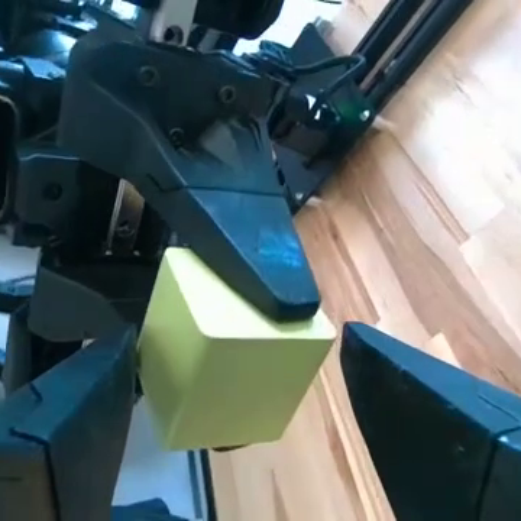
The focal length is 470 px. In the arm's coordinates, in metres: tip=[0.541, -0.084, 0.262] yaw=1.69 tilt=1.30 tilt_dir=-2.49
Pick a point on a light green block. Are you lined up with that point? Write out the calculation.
Light green block: at (230, 363)
Going straight down, the gripper lands at: (246, 342)
Error right in the picture ≈ 0.012 m, ignoring height (the point only appears left of the landing spot because of the viewpoint)
Error up in the picture ≈ -0.011 m
Picture right, in the arm's axes = (cos(yaw), sin(yaw)) = (cos(1.69), sin(1.69)) = (-0.119, 0.993)
Picture up, in the arm's axes = (-sin(yaw), cos(yaw)) = (-0.993, -0.119)
Move = error right * picture right + error up * picture up = 0.012 * (-0.119, 0.993) + (-0.011) * (-0.993, -0.119) = (0.009, 0.013) m
Target = tip + move = (0.541, -0.084) + (0.009, 0.013) = (0.550, -0.071) m
Distance to move = sqrt(0.009^2 + 0.013^2) = 0.016 m
Lined up (within 0.02 m)? 0.016 < 0.02, so yes
